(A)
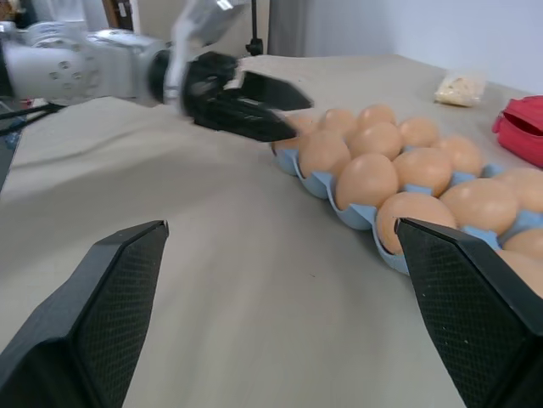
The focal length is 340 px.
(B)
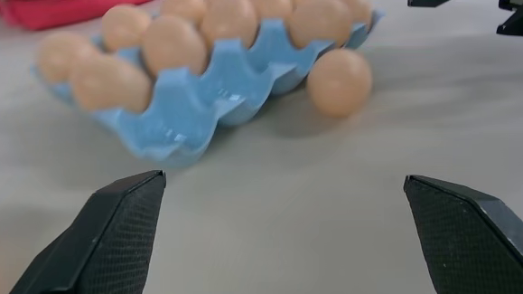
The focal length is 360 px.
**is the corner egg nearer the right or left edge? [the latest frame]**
left

